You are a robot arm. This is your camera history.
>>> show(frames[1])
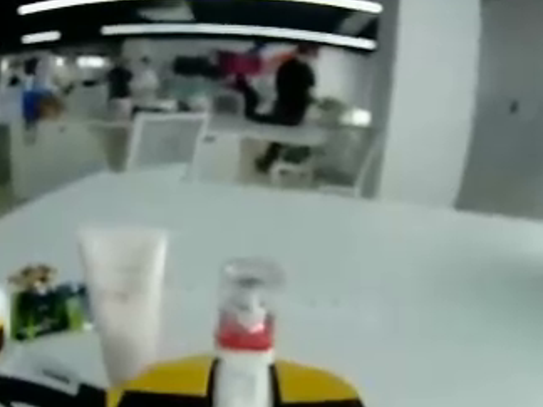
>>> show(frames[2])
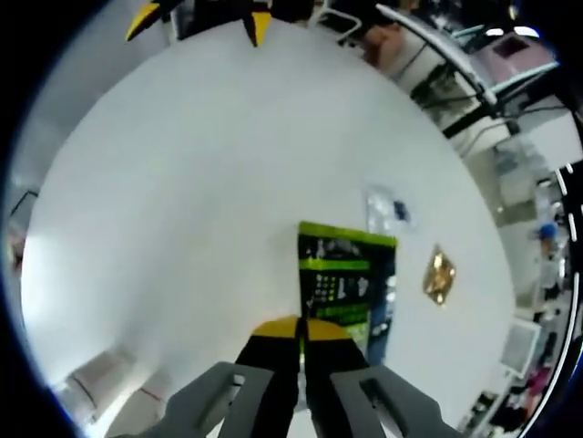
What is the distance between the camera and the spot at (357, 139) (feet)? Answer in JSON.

{"answer_ft": 0.7}

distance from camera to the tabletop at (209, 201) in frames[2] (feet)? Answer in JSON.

{"answer_ft": 0.5}

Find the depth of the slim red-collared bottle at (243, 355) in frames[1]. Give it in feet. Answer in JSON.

{"answer_ft": 0.7}

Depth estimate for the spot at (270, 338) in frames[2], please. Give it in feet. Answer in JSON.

{"answer_ft": 0.3}

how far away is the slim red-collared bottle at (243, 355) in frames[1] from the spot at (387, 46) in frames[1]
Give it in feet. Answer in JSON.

{"answer_ft": 9.7}

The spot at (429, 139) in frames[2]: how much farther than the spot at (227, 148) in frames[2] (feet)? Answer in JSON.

{"answer_ft": 0.3}

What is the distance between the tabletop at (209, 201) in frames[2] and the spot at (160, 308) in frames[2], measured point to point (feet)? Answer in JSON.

{"answer_ft": 0.3}

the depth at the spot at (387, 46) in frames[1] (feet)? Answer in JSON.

{"answer_ft": 8.6}

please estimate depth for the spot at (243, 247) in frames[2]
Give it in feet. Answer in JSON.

{"answer_ft": 0.5}

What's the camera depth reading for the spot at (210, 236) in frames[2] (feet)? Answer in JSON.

{"answer_ft": 0.5}

